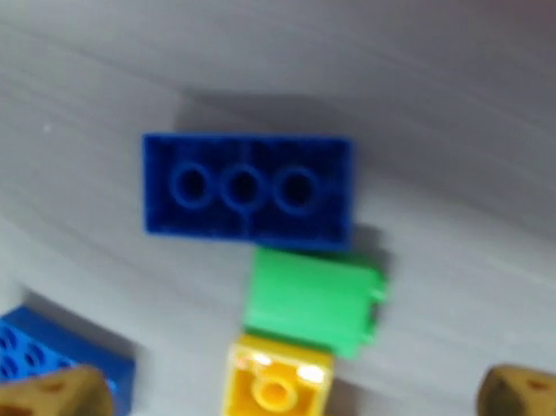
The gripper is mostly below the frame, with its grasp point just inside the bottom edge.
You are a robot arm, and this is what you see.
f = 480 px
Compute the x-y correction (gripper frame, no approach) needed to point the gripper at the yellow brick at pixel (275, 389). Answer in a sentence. It's 1.1 cm left and 5.0 cm down in the gripper's frame.
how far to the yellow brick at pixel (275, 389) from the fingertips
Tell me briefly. Close to 6.4 cm.
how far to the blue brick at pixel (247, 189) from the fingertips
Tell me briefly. Close to 7.0 cm.
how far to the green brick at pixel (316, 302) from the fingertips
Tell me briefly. Close to 5.4 cm.
